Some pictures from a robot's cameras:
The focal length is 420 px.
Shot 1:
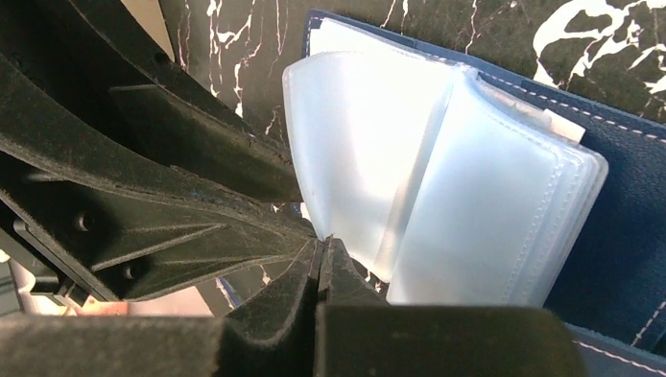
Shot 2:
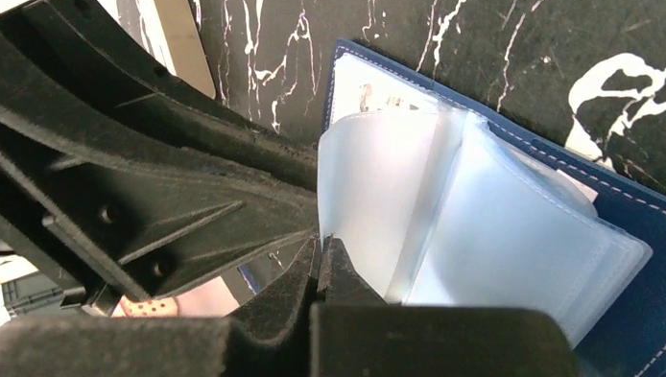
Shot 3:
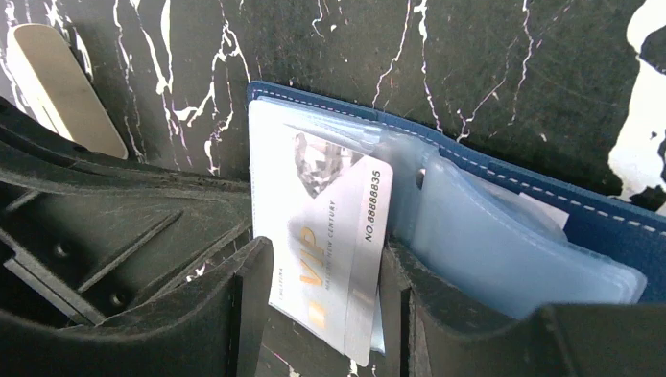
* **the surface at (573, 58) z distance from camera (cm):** 9.7
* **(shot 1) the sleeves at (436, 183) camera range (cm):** 13.6
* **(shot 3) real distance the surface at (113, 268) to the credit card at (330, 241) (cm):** 9.6
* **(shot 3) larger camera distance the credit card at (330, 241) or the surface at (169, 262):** surface at (169, 262)
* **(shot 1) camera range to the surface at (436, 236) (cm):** 13.7
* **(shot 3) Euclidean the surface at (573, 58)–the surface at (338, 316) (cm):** 11.6
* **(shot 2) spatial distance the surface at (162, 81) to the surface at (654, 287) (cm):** 17.2
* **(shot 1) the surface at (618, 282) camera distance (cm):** 10.8
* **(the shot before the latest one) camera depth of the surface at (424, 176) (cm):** 15.0
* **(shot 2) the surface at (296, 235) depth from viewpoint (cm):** 15.3
